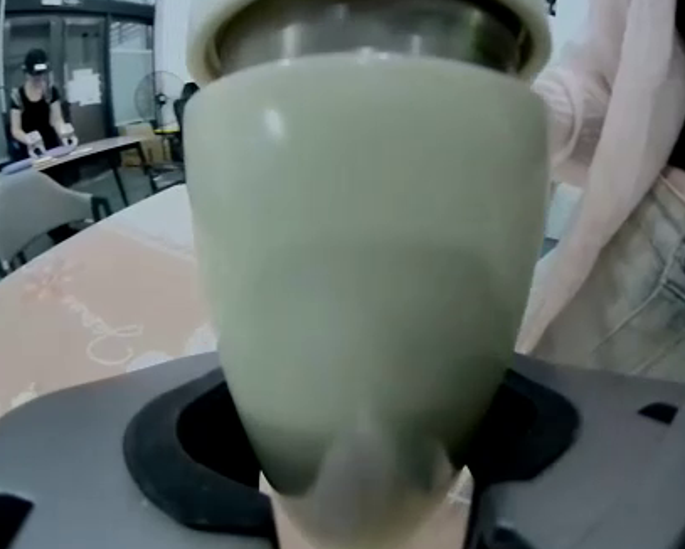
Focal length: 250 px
- Can you tell if the spot at pixel [153, 288] is more than 580mm away from the camera? True or false?
- false
- What is the true 3D distance from the spot at pixel [157, 266] to the spot at pixel [155, 337], in mm?
- 136mm
- distance from camera to the spot at pixel [155, 337], in mm?
- 247mm
- is the spot at pixel [148, 271] more distant from the lens than the spot at pixel [145, 209]
True or false?
- false
- How much distance separates the camera from the spot at pixel [192, 325], in mm?
- 267mm
- What depth does the camera see the spot at pixel [157, 266] at, in mm?
- 335mm
- Determine the distance from the spot at pixel [192, 325] to the spot at pixel [145, 209]. In mm, please.
- 379mm
